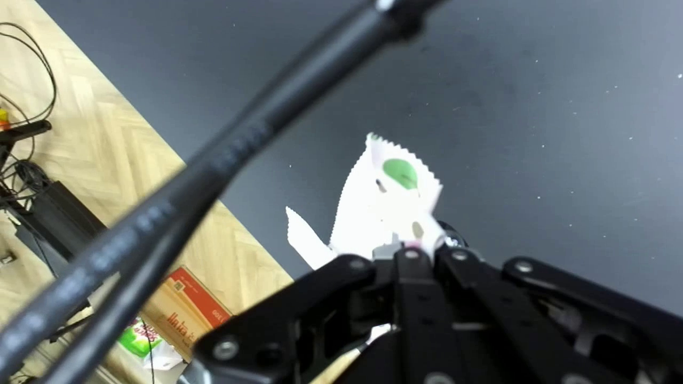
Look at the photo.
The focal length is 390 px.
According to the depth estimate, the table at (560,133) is 38.1 cm from the camera.
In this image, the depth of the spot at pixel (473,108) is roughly 39.4 cm.
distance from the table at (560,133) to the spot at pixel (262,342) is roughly 38.3 cm
